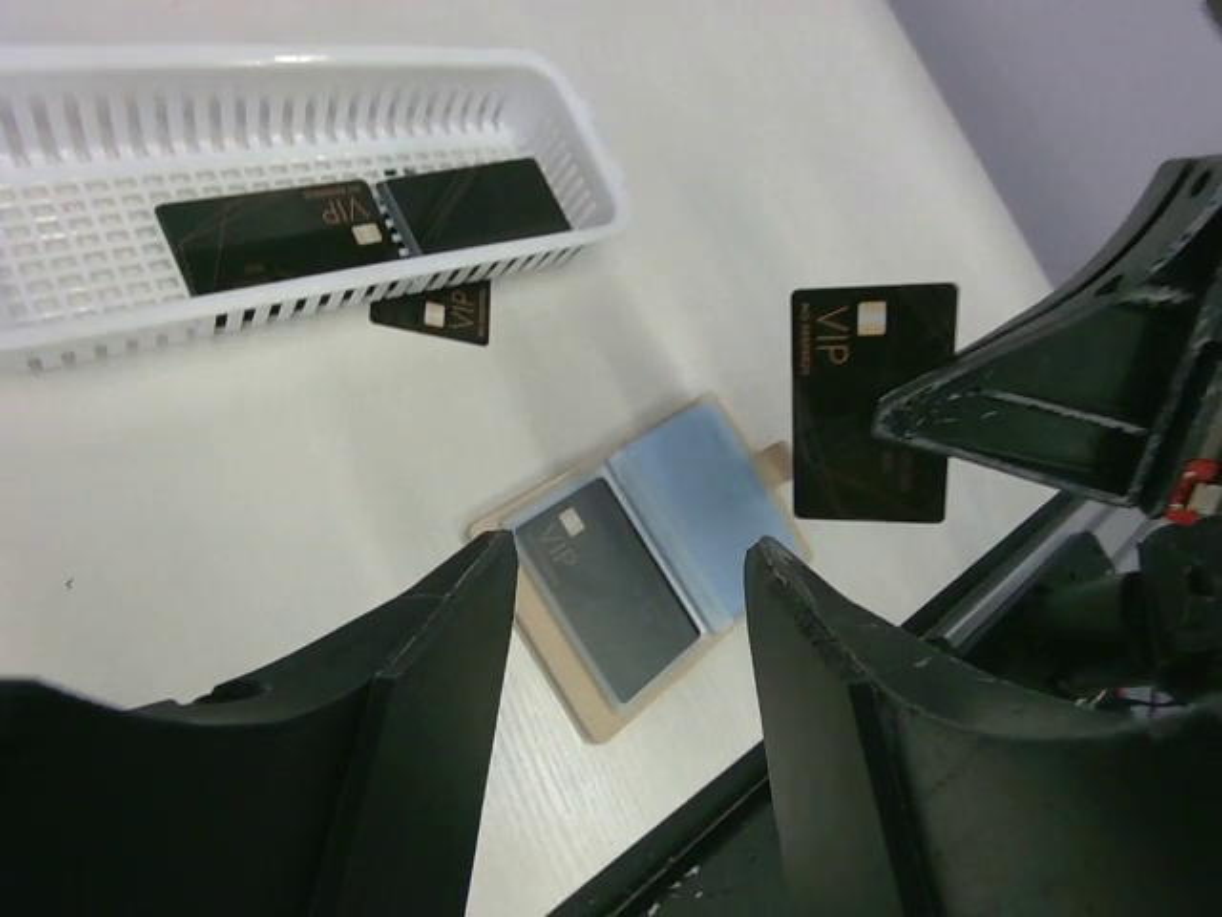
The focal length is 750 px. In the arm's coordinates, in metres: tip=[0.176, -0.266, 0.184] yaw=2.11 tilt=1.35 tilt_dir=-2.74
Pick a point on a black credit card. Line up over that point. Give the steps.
Black credit card: at (863, 339)
Where the gripper would land: (414, 672)
Offset right in the picture: about 0.102 m
Offset up in the picture: about 0.098 m
Picture right, in the arm's axes = (cos(yaw), sin(yaw)) = (cos(2.11), sin(2.11)) = (-0.513, 0.858)
Picture up, in the arm's axes = (-sin(yaw), cos(yaw)) = (-0.858, -0.513)
Move = offset right * picture right + offset up * picture up = 0.102 * (-0.513, 0.858) + 0.098 * (-0.858, -0.513) = (-0.136, 0.037) m
Goal = tip + move = (0.176, -0.266) + (-0.136, 0.037) = (0.040, -0.229) m
Distance to move = sqrt((-0.136)^2 + 0.037^2) = 0.141 m
Lined up before moving (within 0.02 m)? 0.141 >= 0.02, so no
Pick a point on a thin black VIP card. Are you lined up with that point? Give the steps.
Thin black VIP card: at (455, 314)
Where the gripper would land: (414, 672)
Offset right in the picture: about -0.002 m
Offset up in the picture: about 0.158 m
Picture right, in the arm's axes = (cos(yaw), sin(yaw)) = (cos(2.11), sin(2.11)) = (-0.513, 0.858)
Picture up, in the arm's axes = (-sin(yaw), cos(yaw)) = (-0.858, -0.513)
Move = offset right * picture right + offset up * picture up = -0.002 * (-0.513, 0.858) + 0.158 * (-0.858, -0.513) = (-0.135, -0.083) m
Goal = tip + move = (0.176, -0.266) + (-0.135, -0.083) = (0.041, -0.349) m
Distance to move = sqrt((-0.135)^2 + (-0.083)^2) = 0.158 m
Lined up (within 0.02 m)? 0.158 >= 0.02, so no
